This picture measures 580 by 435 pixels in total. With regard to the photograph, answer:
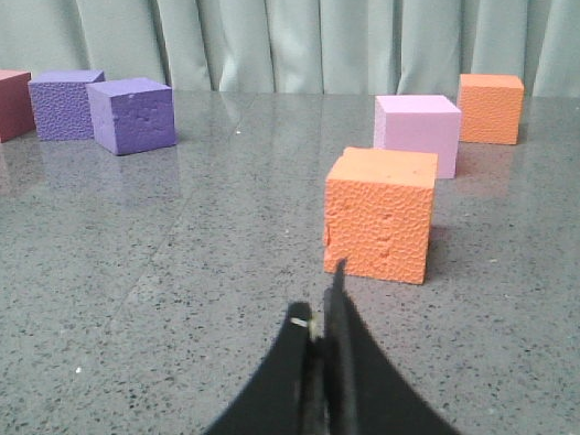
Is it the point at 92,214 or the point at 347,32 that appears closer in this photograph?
the point at 92,214

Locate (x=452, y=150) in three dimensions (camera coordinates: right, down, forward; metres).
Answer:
(0.136, -0.056, 0.449)

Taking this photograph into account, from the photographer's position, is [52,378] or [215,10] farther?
[215,10]

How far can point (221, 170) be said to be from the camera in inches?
19.07

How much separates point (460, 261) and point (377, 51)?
473 millimetres

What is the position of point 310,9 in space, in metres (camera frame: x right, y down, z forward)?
(0.027, -0.279, 0.717)

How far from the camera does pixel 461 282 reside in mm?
312

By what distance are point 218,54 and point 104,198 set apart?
0.405 meters

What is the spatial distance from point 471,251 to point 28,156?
1.329 ft

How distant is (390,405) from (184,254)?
282mm

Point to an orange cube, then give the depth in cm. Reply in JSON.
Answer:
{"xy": [380, 214], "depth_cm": 29.9}

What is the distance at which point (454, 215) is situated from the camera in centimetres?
39.5

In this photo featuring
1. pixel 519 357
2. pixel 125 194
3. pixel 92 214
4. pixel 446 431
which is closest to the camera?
pixel 446 431

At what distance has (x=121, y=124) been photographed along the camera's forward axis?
506 millimetres

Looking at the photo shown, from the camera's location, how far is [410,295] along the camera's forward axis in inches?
11.83

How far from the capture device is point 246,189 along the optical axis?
0.442 metres

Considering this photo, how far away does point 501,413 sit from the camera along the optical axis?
223 millimetres

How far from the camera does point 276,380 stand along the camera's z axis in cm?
8.3
